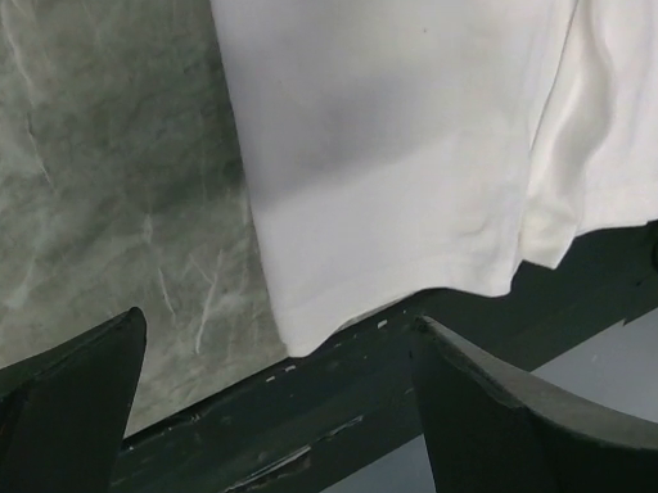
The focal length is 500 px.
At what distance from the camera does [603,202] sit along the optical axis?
275 millimetres

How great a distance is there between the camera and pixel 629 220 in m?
0.284

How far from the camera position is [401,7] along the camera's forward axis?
178mm

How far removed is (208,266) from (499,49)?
0.469 ft

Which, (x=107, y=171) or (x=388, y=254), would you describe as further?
(x=388, y=254)

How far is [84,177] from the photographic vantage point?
15.9cm

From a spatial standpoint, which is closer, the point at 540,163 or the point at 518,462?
the point at 518,462

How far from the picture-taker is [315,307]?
8.88 inches

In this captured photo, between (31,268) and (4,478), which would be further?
(31,268)

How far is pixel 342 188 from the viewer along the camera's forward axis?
206 millimetres

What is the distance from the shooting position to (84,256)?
172 mm

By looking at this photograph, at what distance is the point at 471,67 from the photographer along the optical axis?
20.3cm

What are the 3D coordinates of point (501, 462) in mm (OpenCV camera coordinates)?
(29, 36, 83)

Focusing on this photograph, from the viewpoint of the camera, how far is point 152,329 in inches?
7.92

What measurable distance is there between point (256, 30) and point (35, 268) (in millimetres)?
109

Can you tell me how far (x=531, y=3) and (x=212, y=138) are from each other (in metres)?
0.133

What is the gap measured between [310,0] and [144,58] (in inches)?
2.19

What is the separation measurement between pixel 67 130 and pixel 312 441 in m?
0.209

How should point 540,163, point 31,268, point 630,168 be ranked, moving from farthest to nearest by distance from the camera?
point 630,168, point 540,163, point 31,268

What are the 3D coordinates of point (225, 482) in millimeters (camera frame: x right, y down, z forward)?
(-57, 130, 267)

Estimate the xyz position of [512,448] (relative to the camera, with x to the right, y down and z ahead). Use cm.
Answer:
(2.9, 3.2, 8.0)

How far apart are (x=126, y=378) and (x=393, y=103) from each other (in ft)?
0.449

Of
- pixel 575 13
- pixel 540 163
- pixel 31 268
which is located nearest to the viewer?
pixel 31 268
